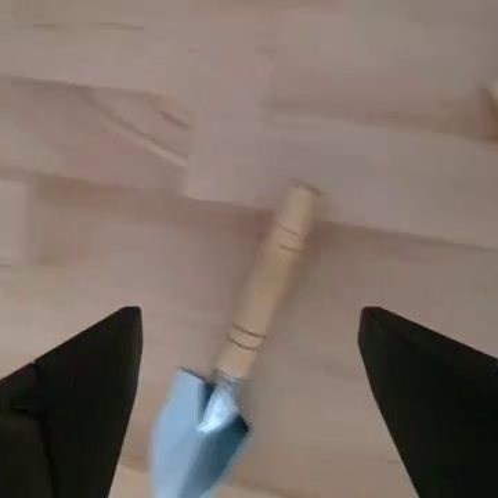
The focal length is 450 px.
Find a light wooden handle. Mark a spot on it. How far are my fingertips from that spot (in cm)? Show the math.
Where the fingertips would meet: at (255, 331), depth ≈ 11.0 cm
Light wooden handle: at (285, 240), depth ≈ 19.9 cm
Forward = object depth − fingertip depth = 19.9 − 11.0 = 8.9 cm
Right of the fingertips ≈ 2.2 cm
Down from the fingertips ≈ -2.5 cm
Total distance = √(forward² + right² + down²) = √(8.9² + 2.2² + (-2.5)²) = 9.5 cm
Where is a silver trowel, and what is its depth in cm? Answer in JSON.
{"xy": [202, 429], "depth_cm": 21.9}
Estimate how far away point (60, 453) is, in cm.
6.3
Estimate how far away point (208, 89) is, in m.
0.212
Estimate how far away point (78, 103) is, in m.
0.223
